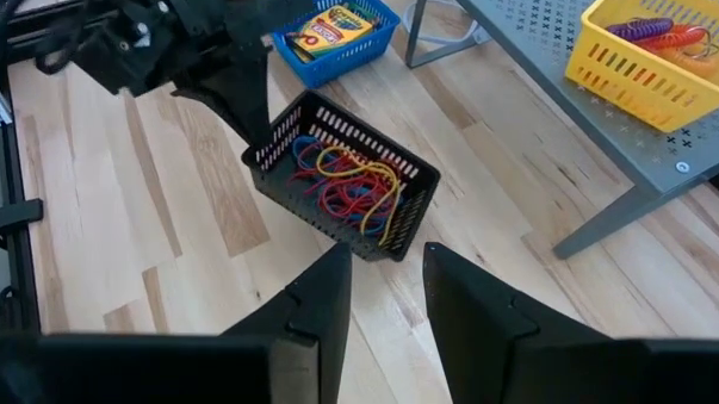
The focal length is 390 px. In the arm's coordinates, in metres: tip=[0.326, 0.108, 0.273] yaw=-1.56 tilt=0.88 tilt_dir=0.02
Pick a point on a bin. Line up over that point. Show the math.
Bin: at (345, 179)
Spot straight below the gripper: (367, 366)
Gap right in the picture ≈ -0.019 m
Gap up in the picture ≈ 0.170 m
Picture right, in the arm's axes = (cos(yaw), sin(yaw)) = (cos(-1.56), sin(-1.56)) = (0.011, -1.000)
Picture up, in the arm's axes = (-sin(yaw), cos(yaw)) = (1.000, 0.011)
Move = gap right · picture right + gap up · picture up = -0.019 · (0.011, -1.000) + 0.170 · (1.000, 0.011) = (0.170, 0.021) m
Goal = tip + move = (0.326, 0.108) + (0.170, 0.021) = (0.496, 0.129) m
Length of the move = √(0.170² + 0.021²) = 0.171 m
Lined up before moving (within 0.02 m)? 0.171 ≥ 0.02, so no
